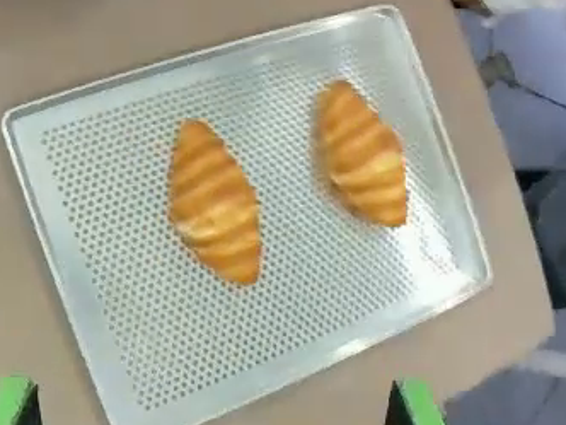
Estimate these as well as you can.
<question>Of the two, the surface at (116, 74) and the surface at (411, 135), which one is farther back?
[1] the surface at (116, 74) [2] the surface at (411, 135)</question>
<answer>2</answer>
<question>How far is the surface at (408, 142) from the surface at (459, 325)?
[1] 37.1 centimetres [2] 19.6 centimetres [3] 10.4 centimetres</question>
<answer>2</answer>
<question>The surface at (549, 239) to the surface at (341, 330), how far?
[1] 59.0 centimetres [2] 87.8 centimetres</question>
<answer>2</answer>
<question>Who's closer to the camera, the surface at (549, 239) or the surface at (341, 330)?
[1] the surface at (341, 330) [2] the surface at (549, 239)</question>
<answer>1</answer>
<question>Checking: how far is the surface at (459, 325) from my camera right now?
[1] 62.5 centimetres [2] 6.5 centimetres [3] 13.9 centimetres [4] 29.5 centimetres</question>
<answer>1</answer>
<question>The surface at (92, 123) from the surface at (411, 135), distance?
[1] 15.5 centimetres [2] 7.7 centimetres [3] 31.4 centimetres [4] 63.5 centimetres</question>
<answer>3</answer>
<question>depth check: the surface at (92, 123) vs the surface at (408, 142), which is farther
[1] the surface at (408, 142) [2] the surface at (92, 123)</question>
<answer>1</answer>
